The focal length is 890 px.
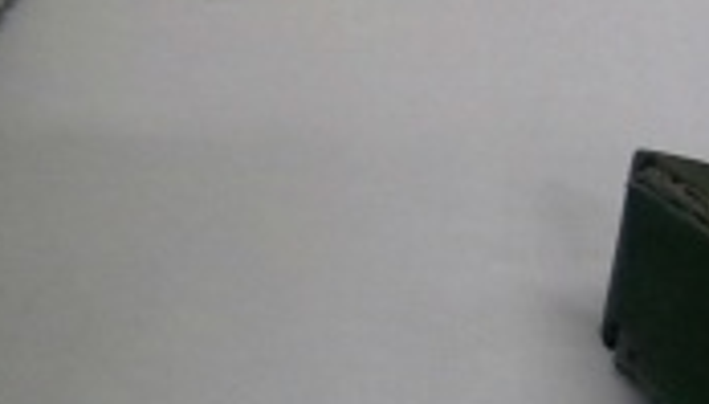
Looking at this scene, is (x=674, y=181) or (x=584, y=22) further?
(x=584, y=22)

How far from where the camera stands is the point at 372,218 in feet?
0.388

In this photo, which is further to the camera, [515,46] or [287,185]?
[515,46]

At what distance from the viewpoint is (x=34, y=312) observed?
10.4 cm

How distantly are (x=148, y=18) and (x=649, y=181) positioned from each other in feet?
0.263

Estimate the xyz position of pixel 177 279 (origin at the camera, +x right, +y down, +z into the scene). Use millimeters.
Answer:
(-22, 10, 109)

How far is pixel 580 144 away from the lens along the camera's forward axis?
12.9cm

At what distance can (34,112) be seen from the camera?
0.123 metres

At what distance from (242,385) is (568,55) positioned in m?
0.072

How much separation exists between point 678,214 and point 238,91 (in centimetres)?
6.5

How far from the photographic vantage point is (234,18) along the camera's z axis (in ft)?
0.454

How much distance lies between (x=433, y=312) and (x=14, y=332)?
0.166 feet

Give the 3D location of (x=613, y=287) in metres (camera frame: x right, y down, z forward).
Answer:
(0.025, 0.008, 0.096)

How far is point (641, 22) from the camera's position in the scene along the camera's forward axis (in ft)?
0.477

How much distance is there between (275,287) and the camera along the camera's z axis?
0.110m

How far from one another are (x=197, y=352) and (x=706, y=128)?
0.254 feet

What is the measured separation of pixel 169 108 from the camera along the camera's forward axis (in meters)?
0.126

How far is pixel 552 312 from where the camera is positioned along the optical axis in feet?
0.370

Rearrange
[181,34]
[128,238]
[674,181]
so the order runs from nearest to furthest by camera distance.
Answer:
1. [674,181]
2. [128,238]
3. [181,34]

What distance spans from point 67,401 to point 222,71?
0.055m

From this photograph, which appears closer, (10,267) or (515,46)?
(10,267)

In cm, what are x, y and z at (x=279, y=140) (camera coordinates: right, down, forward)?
(-1.1, -0.9, 12.4)

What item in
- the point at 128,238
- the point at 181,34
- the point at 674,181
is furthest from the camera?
the point at 181,34
